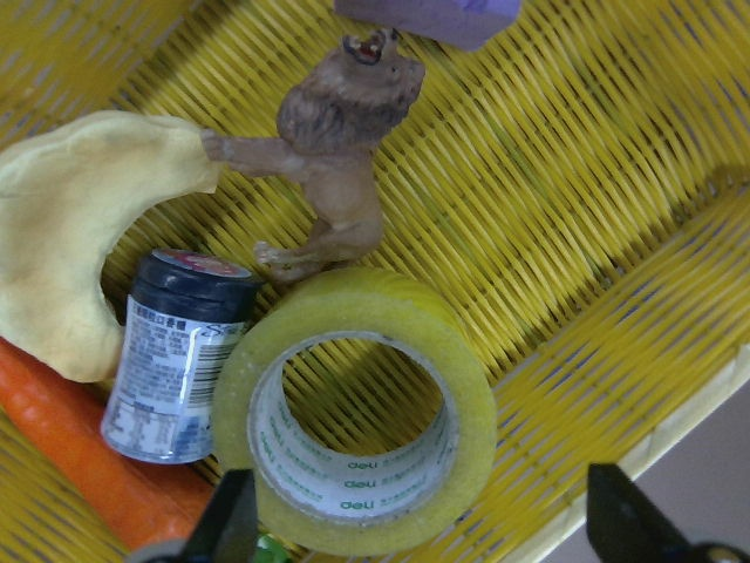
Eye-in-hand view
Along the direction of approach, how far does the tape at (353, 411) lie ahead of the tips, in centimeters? about 10.2 centimeters
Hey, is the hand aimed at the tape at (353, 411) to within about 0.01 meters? no
